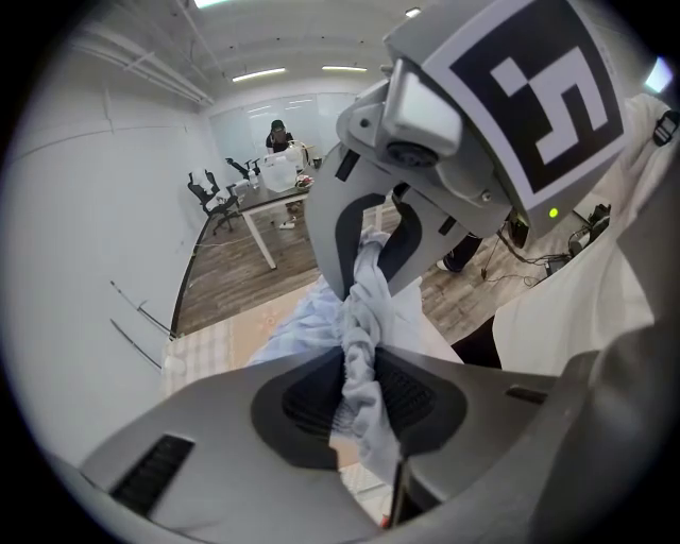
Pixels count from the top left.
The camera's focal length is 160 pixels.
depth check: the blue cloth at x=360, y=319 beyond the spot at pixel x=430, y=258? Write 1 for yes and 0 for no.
1
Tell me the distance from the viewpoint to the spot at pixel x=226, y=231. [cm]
222 cm
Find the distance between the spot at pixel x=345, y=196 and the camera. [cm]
7 cm
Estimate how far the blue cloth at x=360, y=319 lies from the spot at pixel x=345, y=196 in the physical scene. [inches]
3 in
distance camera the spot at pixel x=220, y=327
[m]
0.46 m
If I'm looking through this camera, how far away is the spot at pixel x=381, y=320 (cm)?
11 cm
